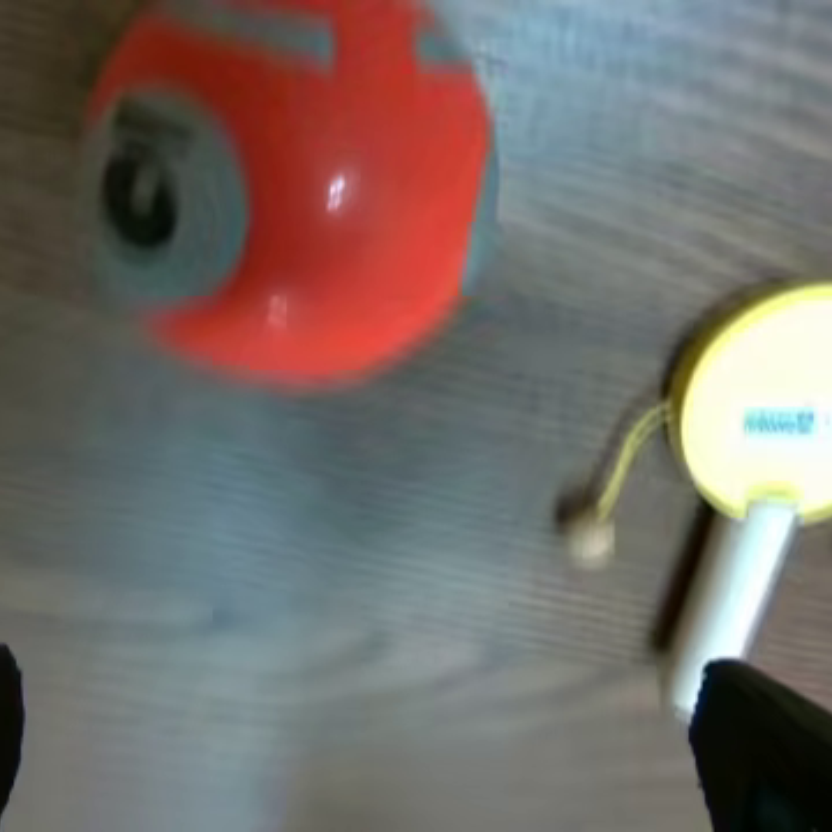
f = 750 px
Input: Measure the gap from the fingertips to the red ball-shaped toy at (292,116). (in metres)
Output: Roughly 0.07 m.
